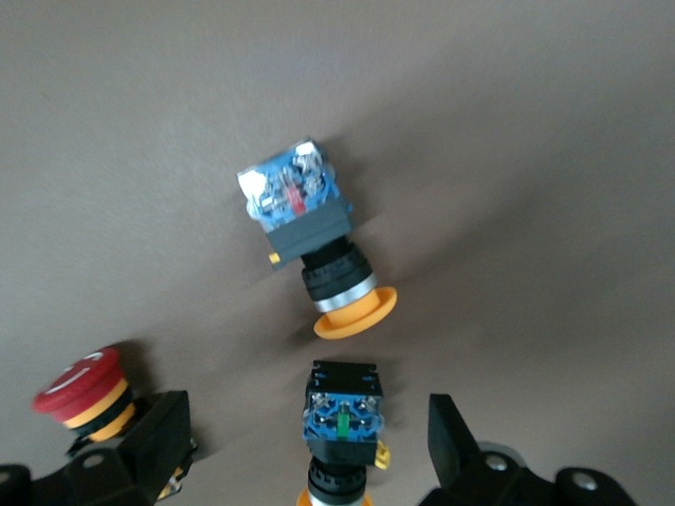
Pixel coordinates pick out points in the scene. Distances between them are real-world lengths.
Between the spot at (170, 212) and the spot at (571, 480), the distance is 17.6 cm.
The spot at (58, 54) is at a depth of 17.1 cm.
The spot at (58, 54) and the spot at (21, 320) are 12.7 cm apart.
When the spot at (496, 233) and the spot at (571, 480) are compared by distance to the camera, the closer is the spot at (571, 480).
